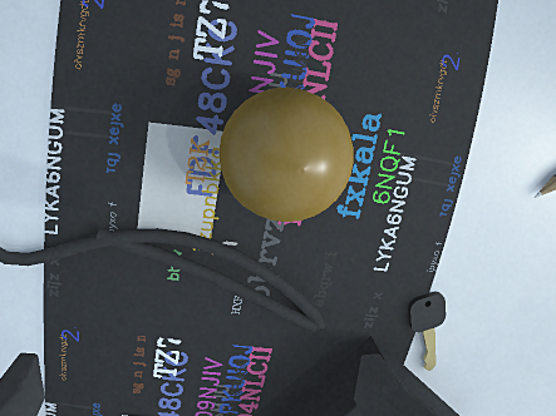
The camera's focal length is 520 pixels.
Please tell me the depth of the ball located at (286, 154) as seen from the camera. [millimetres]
About 191 mm
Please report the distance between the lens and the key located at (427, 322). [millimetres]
About 291 mm
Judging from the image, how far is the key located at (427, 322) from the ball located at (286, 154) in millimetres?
About 157 mm
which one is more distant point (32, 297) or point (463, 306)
Point (463, 306)
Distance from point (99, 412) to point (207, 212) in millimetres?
About 143 mm
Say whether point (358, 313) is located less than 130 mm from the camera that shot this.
Nope
